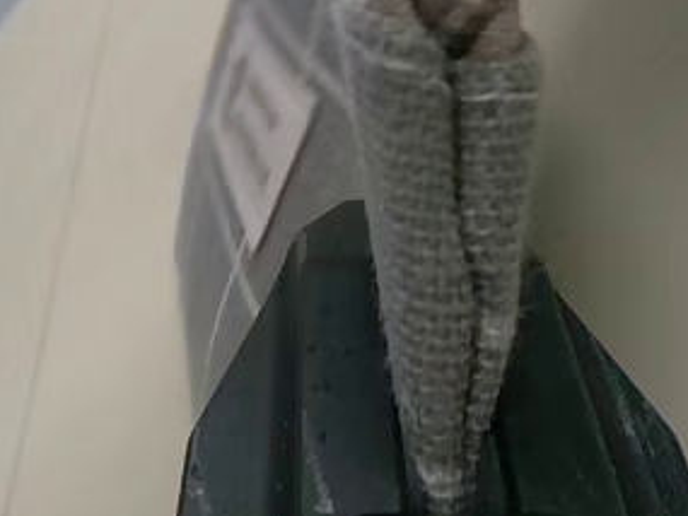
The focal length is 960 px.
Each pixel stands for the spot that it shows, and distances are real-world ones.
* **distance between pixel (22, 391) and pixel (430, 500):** 330 millimetres
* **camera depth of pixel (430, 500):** 63 millimetres
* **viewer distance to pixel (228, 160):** 170 millimetres
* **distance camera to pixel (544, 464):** 63 millimetres
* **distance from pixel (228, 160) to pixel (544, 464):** 116 millimetres
